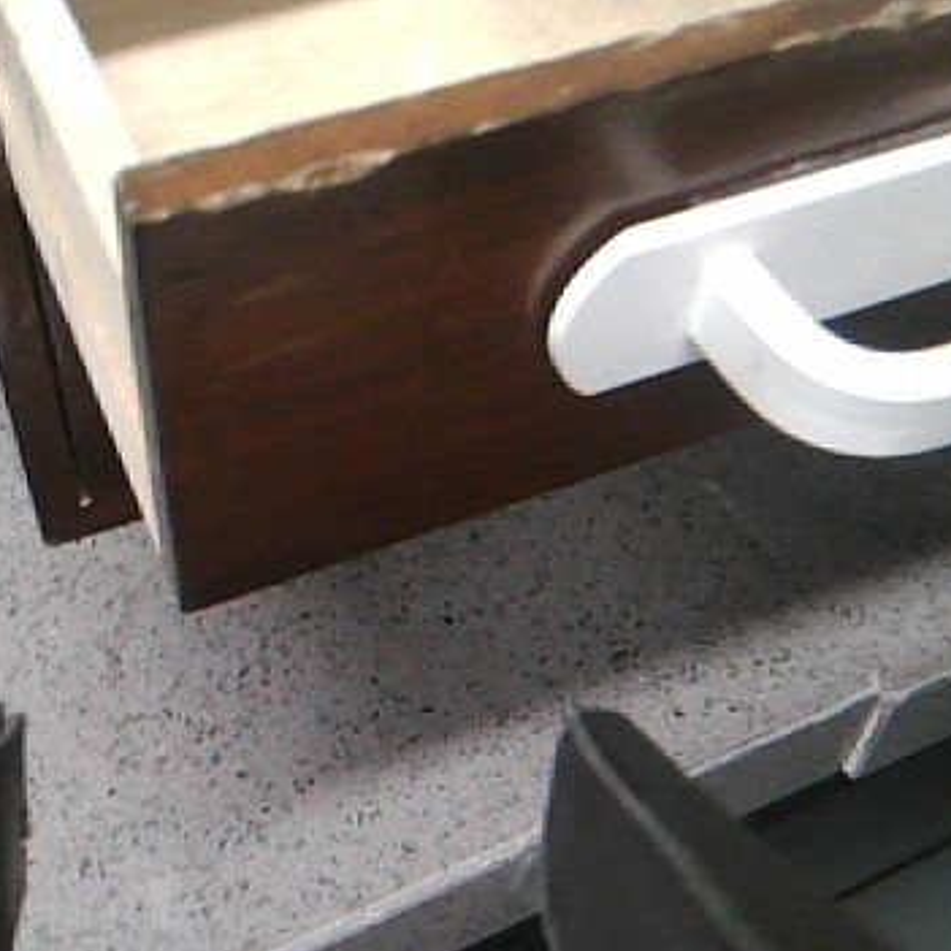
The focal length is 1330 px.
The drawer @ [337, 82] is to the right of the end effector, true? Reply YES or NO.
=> YES.
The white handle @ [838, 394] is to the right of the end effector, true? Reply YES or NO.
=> YES.
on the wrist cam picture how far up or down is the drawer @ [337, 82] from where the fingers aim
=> Up 38mm.
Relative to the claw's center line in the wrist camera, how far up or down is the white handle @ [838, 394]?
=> Up 13mm.
